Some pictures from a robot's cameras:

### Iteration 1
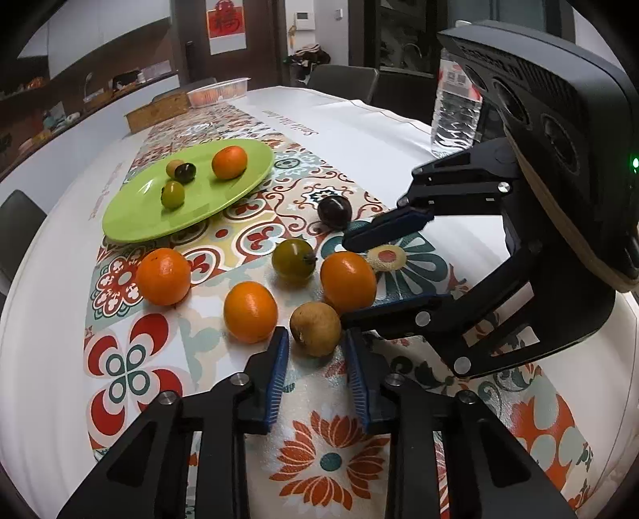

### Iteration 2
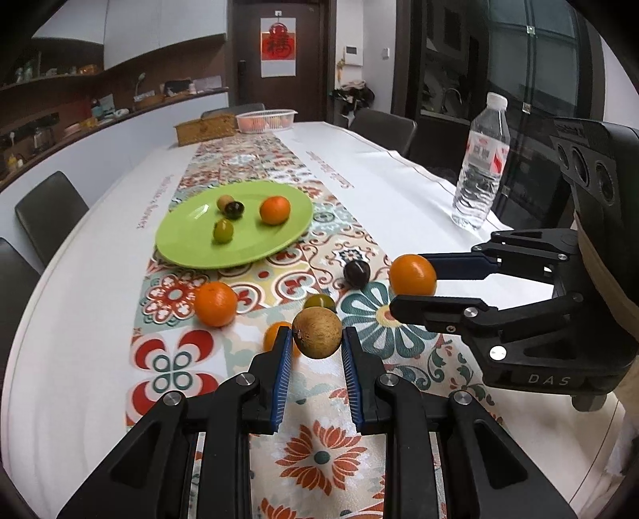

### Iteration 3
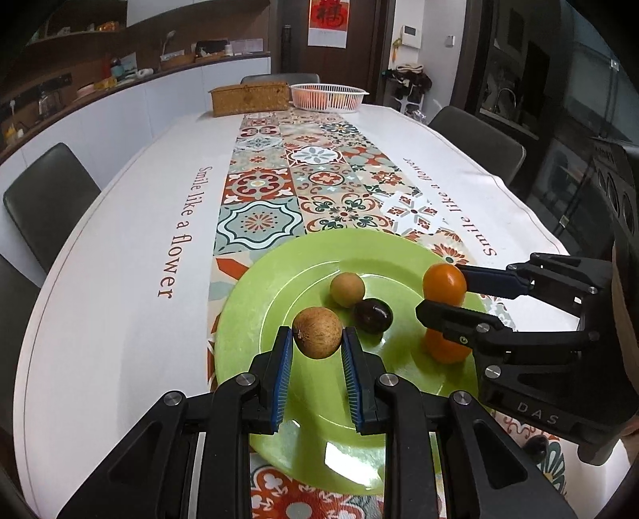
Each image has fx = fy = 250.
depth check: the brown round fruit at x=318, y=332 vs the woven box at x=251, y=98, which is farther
The woven box.
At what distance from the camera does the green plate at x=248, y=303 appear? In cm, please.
Approximately 17.7 cm.
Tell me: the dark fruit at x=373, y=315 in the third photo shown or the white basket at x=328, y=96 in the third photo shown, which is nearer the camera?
The dark fruit.
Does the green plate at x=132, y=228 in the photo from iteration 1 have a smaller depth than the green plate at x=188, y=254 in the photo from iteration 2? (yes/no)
Yes.
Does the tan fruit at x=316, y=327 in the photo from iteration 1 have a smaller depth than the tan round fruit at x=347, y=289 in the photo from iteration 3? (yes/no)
Yes.
